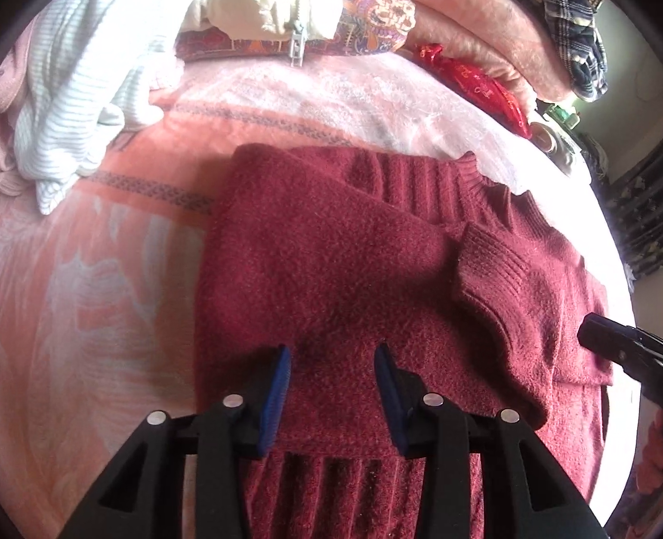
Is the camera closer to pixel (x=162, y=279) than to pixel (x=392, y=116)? yes
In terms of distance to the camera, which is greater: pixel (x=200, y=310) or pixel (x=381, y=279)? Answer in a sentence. Between pixel (x=200, y=310) and pixel (x=381, y=279), the greater distance from the camera belongs to pixel (x=381, y=279).
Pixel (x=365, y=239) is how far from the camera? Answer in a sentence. The depth of pixel (x=365, y=239) is 15.1 cm.
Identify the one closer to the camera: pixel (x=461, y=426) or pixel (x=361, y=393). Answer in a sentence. Checking pixel (x=461, y=426) against pixel (x=361, y=393), the one with less depth is pixel (x=461, y=426).
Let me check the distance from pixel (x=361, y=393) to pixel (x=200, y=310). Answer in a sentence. Measured in 3D, the distance from pixel (x=361, y=393) to pixel (x=200, y=310) is 8.8 cm.
